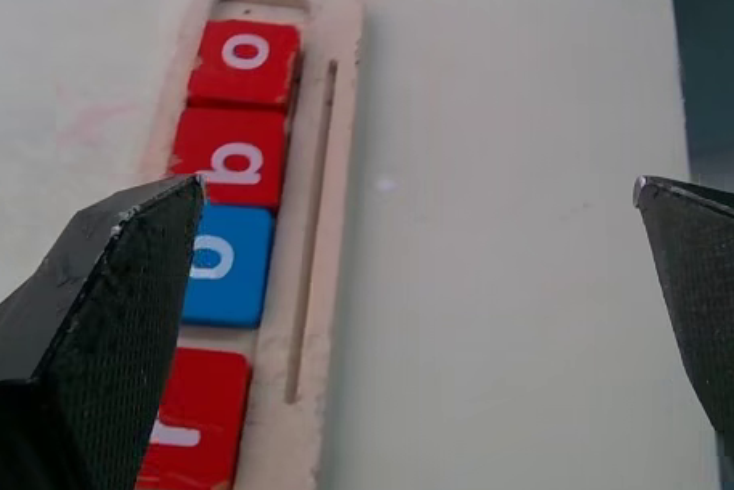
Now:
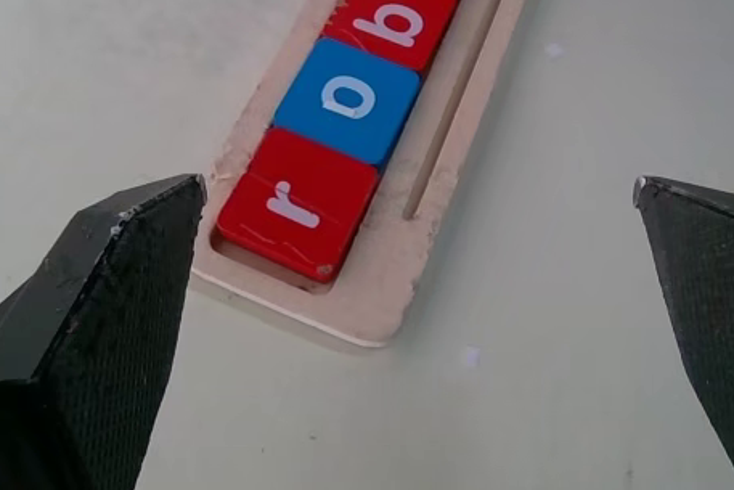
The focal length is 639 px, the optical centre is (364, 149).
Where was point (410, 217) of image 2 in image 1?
[293, 400]
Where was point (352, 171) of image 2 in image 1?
[223, 365]
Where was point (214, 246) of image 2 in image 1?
hidden
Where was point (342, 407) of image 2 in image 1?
out of view
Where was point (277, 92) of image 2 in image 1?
hidden
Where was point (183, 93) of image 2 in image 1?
hidden
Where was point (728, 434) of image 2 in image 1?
on the gripper
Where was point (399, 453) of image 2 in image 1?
out of view
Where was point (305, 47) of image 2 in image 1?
hidden
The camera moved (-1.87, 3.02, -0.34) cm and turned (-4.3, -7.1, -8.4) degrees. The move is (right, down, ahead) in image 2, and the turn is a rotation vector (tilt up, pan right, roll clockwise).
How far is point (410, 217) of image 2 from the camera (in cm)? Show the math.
Same point in image 1: (293, 400)
Lens distortion: small
Corrected for the turn = (293, 400) rotated by (4.3, 7.1, 8.4) degrees = (342, 337)
Shift in y = 337 − 217 = 120 px
Pixels from centre = 337 − 149 = 188 px
Depth = (focal length × move down − pixels from centre × move ahead) / shift = (639 × 3.02 − 188 × (-0.34)) / 120 = (1929.78 − (-63.92)) / 120 = 1993.7 / 120 = 16.6 cm
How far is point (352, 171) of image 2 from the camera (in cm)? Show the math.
Same point in image 1: (223, 365)
Lens distortion: small
Corrected for the turn = (223, 365) rotated by (4.3, 7.1, 8.4) degrees = (281, 293)
Shift in y = 293 − 171 = 122 px
Pixels from centre = 293 − 149 = 144 px
Depth = (focal length × move down − pixels from centre × move ahead) / shift = (639 × 3.02 − 144 × (-0.34)) / 122 = (1929.78 − (-48.96)) / 122 = 1978.74 / 122 = 16.2 cm
